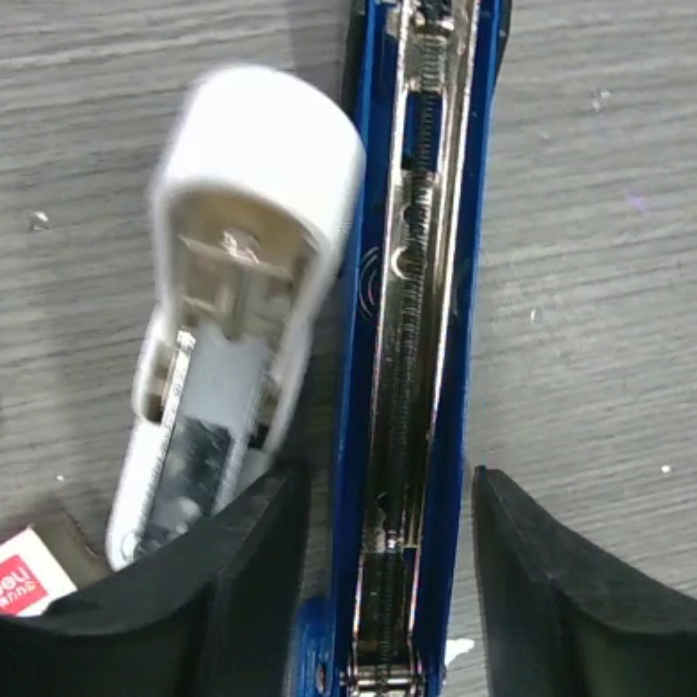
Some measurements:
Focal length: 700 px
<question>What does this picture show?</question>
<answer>It shows a close view of a blue stapler and a white stapler on a grey wood-grain surface, with dark gripper fingers at the bottom.</answer>
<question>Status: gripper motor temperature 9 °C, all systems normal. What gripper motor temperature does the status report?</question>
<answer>9 °C</answer>
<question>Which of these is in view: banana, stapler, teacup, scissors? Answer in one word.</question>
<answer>Stapler</answer>
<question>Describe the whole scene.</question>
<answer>A blue stapler with its metal channel and spring showing lies between two dark gripper fingers on a grey wood-grain surface. To its left is a white stapler, slightly blurred. A small item with a red and white printed face is partly visible at the lower left.</answer>
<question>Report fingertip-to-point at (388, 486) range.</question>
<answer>1.9 cm</answer>
